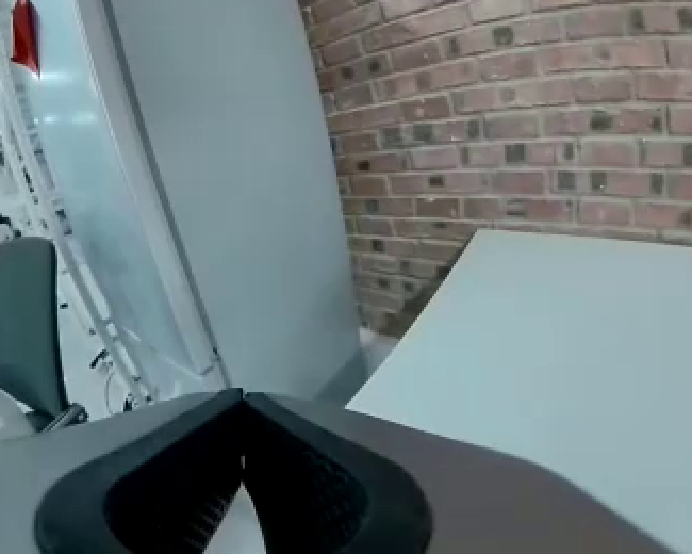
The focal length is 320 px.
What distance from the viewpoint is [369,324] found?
112.1 cm

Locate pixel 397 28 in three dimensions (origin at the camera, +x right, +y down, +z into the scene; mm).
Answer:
(145, -526, 602)

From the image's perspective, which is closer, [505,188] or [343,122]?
[505,188]

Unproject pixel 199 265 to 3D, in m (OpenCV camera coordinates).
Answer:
(-0.235, -0.015, 0.484)

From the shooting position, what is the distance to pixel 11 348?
47.3 centimetres

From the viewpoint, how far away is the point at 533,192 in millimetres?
659

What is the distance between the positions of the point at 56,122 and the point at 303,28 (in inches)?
23.67

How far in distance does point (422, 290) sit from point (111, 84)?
0.870 m

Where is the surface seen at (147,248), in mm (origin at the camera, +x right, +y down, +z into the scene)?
(-282, -36, 401)

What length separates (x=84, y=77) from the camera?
0.925 ft

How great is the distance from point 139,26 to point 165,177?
0.240m

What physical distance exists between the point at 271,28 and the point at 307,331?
70.0 centimetres

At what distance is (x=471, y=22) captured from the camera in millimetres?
534

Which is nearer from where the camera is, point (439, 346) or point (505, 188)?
point (439, 346)

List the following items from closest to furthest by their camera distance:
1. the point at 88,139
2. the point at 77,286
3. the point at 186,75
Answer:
1. the point at 88,139
2. the point at 186,75
3. the point at 77,286

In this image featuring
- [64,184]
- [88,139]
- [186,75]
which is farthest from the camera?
[64,184]

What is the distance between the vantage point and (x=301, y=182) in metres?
0.692

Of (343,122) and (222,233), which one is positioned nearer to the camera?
(222,233)

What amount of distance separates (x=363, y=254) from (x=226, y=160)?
0.559 metres

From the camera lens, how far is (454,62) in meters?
0.594

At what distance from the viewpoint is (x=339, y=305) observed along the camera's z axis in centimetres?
91.0

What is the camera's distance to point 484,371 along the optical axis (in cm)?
40.6
